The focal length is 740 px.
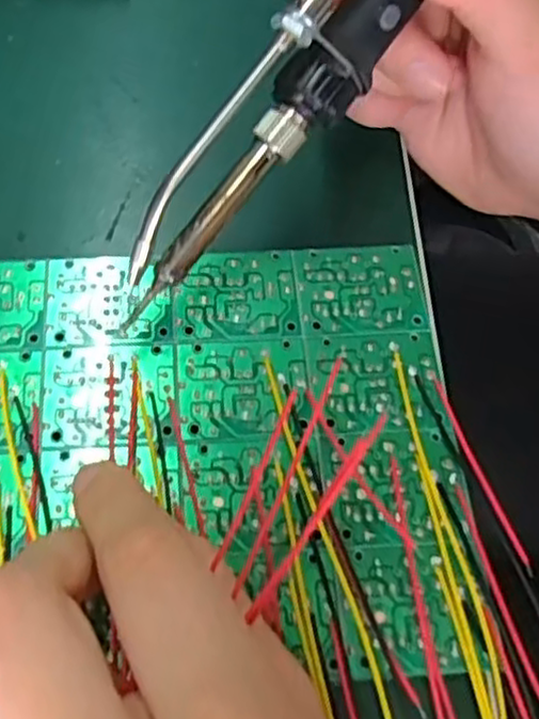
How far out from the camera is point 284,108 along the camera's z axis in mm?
177

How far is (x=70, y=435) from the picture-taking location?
7.61 inches

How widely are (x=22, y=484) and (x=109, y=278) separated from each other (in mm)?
57

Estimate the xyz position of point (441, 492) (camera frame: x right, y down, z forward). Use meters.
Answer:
(0.041, 0.029, 0.201)

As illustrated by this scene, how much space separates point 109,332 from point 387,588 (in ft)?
0.297

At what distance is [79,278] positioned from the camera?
0.668 feet

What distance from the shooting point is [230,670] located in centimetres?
13.1

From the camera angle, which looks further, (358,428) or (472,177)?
(472,177)

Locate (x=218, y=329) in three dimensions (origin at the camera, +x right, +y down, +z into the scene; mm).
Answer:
(-15, -10, 205)

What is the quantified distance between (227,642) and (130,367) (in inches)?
3.26

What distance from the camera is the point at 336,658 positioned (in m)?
0.189

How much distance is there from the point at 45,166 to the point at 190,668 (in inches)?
6.11

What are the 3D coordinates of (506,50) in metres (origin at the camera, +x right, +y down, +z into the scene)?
(0.061, -0.079, 0.182)

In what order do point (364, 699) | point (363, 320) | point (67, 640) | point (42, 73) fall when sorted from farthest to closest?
1. point (42, 73)
2. point (363, 320)
3. point (364, 699)
4. point (67, 640)

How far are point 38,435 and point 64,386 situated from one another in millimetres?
13

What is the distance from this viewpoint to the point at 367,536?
0.644 ft

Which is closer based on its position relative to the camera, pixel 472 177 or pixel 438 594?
pixel 438 594

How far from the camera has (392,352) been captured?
20.9 centimetres

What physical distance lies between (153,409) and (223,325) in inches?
1.14

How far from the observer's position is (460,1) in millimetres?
172

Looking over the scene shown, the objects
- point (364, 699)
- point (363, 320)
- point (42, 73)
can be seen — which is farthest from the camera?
point (42, 73)

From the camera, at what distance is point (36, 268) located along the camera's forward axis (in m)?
0.202
